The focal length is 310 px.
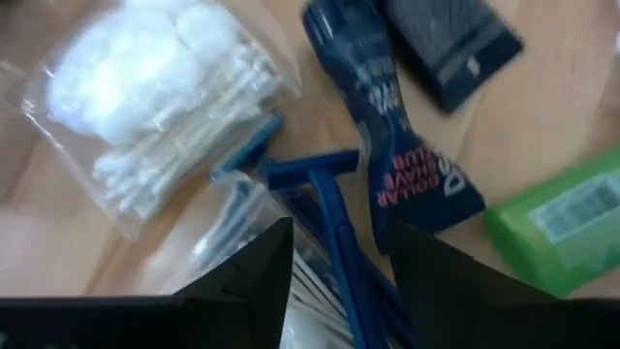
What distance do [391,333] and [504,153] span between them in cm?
8.8

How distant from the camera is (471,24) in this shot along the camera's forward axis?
0.13 m

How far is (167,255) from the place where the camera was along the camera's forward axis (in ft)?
0.46

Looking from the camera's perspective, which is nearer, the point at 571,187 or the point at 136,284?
the point at 571,187

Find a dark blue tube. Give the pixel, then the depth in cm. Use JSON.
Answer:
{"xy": [388, 145], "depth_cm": 11.1}

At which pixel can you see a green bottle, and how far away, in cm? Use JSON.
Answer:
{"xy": [561, 223], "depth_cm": 11.1}

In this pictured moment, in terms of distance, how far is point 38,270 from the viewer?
14.6cm

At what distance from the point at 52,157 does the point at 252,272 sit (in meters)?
0.14

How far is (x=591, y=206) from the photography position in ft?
0.36

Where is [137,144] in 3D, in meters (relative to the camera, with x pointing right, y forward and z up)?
(-0.070, 0.124, 0.013)

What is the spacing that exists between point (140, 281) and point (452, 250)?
13.3 centimetres

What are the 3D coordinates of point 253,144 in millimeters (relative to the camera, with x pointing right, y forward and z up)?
(-25, 132, 14)

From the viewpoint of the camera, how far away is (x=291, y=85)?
0.14 meters

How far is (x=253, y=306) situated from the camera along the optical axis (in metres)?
0.06

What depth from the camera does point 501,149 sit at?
0.13 metres

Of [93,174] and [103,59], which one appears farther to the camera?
[93,174]

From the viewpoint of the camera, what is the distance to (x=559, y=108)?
0.436 feet

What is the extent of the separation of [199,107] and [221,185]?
0.115 feet
